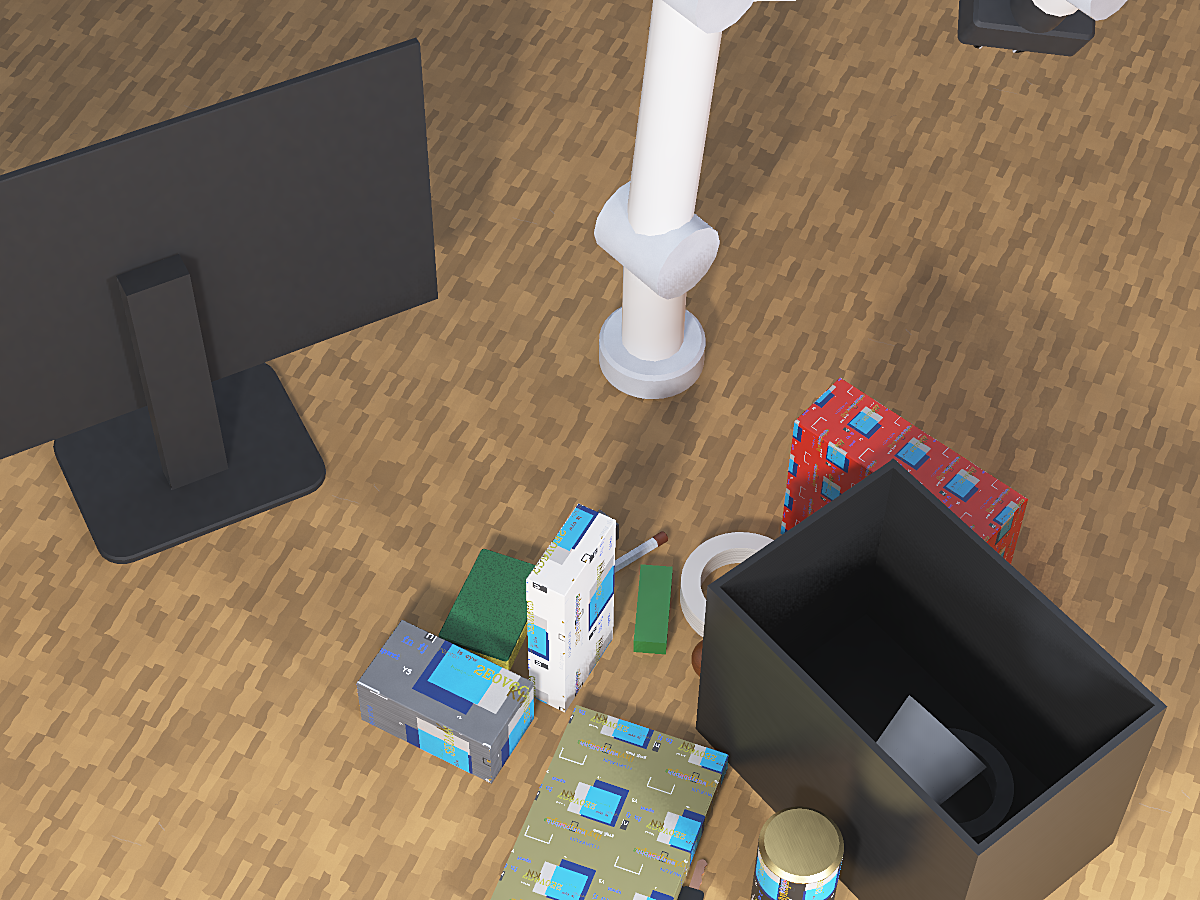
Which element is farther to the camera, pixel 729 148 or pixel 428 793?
pixel 729 148

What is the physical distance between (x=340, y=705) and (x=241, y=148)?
1.588 ft

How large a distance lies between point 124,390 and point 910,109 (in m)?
0.906

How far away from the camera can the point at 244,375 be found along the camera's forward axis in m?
2.191

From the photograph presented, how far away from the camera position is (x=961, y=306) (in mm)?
2266

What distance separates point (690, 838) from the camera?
74.10 inches

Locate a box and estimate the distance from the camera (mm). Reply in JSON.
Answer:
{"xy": [571, 606], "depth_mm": 1867}

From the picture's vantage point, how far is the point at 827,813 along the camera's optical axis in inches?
72.35

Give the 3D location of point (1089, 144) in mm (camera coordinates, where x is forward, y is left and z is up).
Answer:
(2403, -511, 319)

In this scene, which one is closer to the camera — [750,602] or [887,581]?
[750,602]

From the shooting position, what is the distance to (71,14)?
8.231ft

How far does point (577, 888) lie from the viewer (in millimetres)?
1854

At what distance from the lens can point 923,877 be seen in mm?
1753

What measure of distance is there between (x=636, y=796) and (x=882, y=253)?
0.678 metres

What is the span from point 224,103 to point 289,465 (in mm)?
415

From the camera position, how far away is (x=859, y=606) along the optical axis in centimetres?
201.9

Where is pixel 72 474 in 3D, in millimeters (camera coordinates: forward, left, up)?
(2119, 486, -23)

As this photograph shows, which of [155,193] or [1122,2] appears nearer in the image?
[155,193]
